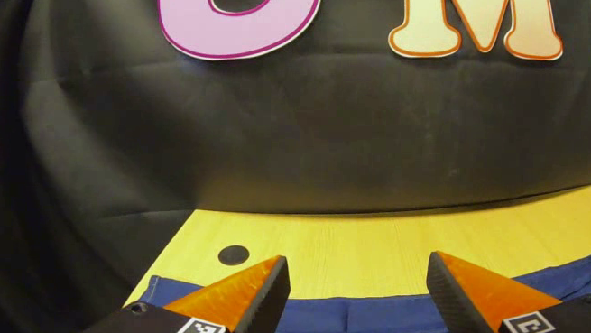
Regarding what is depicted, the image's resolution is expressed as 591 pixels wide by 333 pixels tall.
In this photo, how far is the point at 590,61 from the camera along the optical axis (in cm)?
30.5

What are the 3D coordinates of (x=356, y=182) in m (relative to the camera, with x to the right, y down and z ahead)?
(0.105, 0.033, 0.490)

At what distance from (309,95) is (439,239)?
1.150ft

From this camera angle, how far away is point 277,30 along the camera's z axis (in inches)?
14.16

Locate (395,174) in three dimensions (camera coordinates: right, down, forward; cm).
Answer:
(16.9, 1.8, 47.0)

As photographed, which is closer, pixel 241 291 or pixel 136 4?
pixel 241 291

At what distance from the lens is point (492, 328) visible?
65 millimetres

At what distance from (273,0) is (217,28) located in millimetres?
96

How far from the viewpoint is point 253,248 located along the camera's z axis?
47.9 cm

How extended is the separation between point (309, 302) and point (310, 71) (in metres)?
0.371

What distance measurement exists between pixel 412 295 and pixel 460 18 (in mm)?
469

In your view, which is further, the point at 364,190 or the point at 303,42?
the point at 364,190

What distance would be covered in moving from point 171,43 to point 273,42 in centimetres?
17.5

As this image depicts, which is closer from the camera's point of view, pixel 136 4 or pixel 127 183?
pixel 136 4

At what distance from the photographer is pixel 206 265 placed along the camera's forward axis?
44.4 centimetres

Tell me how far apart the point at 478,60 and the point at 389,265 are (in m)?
0.392

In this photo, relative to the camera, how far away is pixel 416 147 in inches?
17.16

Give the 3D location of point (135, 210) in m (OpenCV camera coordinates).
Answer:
(-0.373, 0.122, 0.589)

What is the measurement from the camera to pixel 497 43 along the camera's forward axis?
1.084 ft

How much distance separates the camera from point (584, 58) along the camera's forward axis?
12.04 inches

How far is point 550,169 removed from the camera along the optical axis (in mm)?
430
